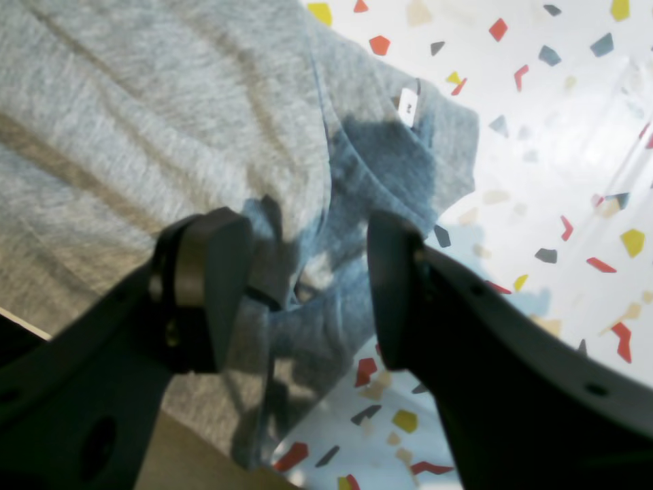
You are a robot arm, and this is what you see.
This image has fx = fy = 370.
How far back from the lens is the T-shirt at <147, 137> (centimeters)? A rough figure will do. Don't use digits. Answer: fifteen centimetres
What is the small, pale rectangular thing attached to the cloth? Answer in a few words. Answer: a white tag
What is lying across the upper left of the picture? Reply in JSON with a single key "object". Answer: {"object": "crumpled grey fabric"}
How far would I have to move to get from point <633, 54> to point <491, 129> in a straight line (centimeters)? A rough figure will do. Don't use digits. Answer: eight centimetres
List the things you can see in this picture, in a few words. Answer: grey fabric, small white tag, speckled white surface, black gripper fingers
